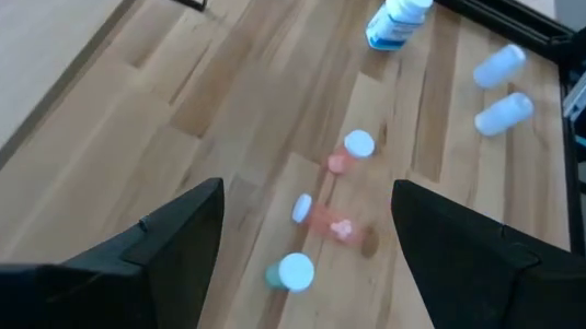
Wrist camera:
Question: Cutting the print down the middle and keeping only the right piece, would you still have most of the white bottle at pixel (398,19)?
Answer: yes

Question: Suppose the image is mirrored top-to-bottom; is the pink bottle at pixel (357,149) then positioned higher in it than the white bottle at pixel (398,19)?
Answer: yes

